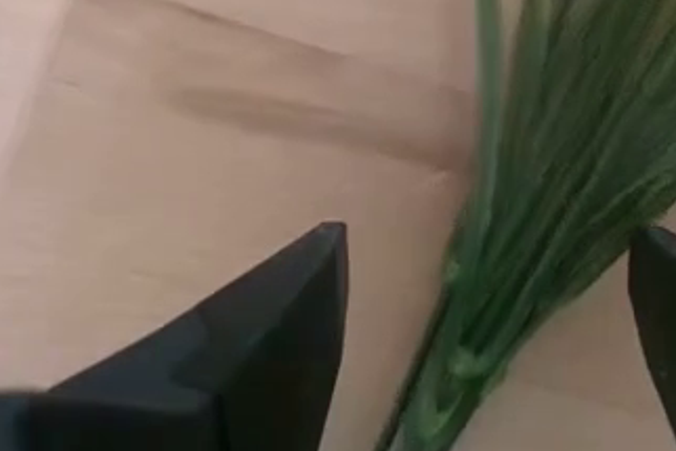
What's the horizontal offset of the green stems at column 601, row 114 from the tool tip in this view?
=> 19 millimetres to the right
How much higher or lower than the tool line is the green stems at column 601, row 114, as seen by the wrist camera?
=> 16 millimetres up
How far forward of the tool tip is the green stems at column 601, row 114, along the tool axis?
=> 16 millimetres
